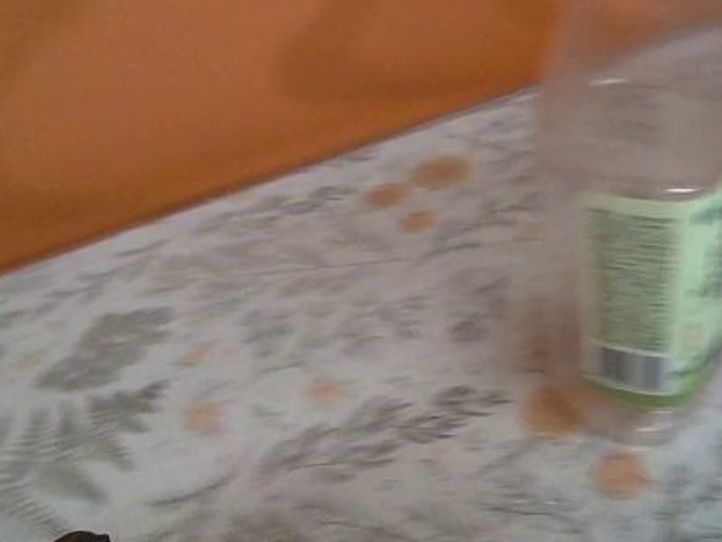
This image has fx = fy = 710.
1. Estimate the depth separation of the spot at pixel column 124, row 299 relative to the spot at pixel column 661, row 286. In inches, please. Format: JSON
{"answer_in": 8.4}
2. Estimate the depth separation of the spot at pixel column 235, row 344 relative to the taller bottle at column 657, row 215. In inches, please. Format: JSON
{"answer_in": 6.9}
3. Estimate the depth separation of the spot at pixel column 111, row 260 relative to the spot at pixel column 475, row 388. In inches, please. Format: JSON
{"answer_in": 6.0}
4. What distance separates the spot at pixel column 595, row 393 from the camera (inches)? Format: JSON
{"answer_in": 10.0}
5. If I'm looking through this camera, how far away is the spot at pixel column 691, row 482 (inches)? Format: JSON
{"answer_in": 9.6}
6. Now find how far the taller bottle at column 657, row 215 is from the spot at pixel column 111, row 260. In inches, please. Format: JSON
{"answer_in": 13.9}
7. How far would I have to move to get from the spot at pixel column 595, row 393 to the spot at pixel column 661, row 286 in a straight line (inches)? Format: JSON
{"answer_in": 2.5}
